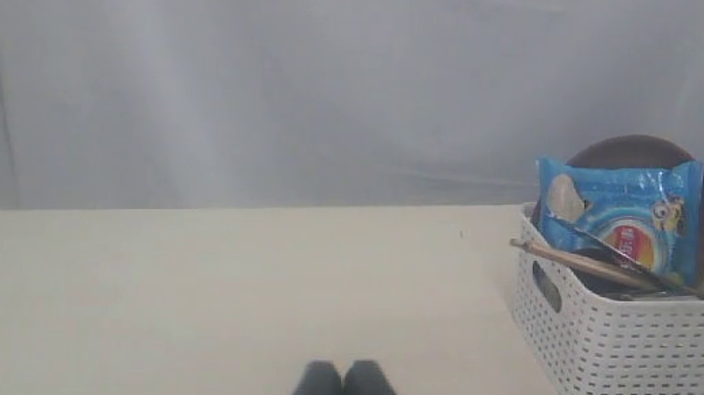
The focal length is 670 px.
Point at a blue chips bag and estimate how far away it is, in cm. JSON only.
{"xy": [640, 209], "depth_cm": 47.4}
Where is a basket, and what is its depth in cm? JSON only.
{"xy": [619, 359], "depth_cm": 40.9}
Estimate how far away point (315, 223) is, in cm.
66.7
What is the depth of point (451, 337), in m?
0.503
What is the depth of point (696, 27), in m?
0.821
